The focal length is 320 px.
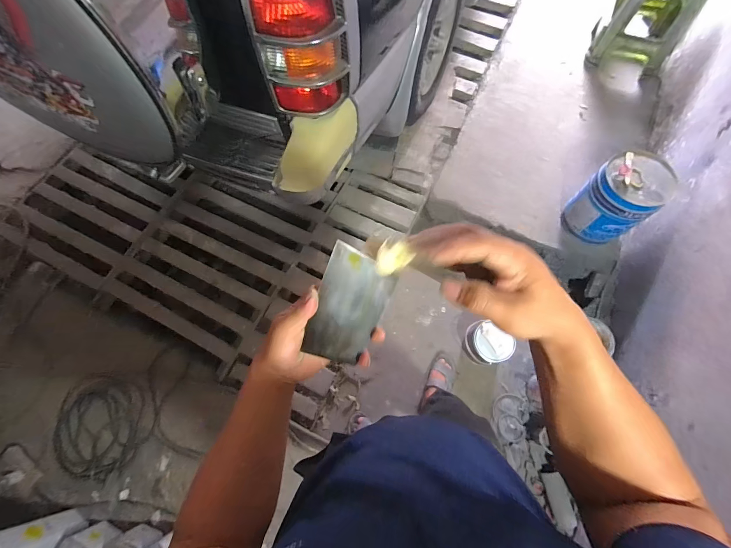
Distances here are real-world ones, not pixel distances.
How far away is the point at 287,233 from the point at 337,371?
0.890m

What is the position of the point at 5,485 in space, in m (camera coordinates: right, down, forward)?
(-1.392, 0.816, 1.247)

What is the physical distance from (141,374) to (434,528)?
5.238ft

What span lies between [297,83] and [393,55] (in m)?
0.523

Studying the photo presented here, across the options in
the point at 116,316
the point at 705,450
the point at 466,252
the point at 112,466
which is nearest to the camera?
the point at 466,252

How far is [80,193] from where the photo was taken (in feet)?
6.378

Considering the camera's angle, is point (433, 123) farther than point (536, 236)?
Yes

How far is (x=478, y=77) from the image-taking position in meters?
2.151

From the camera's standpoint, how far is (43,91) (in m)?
0.775

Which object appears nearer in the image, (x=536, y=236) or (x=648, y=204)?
(x=648, y=204)

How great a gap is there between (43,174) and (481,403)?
8.601 ft

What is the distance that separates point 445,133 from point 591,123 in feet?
2.800

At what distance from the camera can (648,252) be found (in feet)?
4.566

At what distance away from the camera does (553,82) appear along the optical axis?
2.132 metres

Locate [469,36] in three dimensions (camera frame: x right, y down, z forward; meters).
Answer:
(0.734, -1.682, 2.290)

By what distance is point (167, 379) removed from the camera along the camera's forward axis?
1.443m

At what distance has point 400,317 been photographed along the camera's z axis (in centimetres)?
143.2

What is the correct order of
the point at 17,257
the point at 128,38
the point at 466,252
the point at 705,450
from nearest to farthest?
the point at 466,252, the point at 128,38, the point at 705,450, the point at 17,257

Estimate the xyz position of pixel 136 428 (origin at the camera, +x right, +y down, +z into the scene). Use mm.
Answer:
(-962, 648, 1357)

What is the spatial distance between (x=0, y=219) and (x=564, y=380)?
2541 mm

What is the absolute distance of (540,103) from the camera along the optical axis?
6.917 ft

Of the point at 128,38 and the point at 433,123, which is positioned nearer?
the point at 128,38

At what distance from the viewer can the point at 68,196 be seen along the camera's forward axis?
192.3 cm
